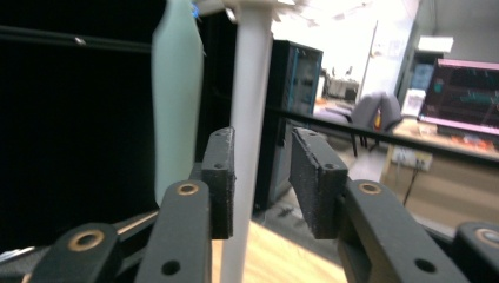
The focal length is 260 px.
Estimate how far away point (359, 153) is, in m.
3.238
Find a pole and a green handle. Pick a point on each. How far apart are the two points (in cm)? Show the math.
Pole: pixel (250, 71), depth ≈ 14.5 cm
Green handle: pixel (177, 106), depth ≈ 13.3 cm
Offset across the image ≈ 4.4 cm
Depth offset = 14.5 − 13.3 = 1.2 cm
Total distance = √(offset across the image² + depth offset²) = √(4.4² + 1.2²) = 4.6 cm
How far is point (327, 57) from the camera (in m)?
4.689
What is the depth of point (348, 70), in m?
4.523
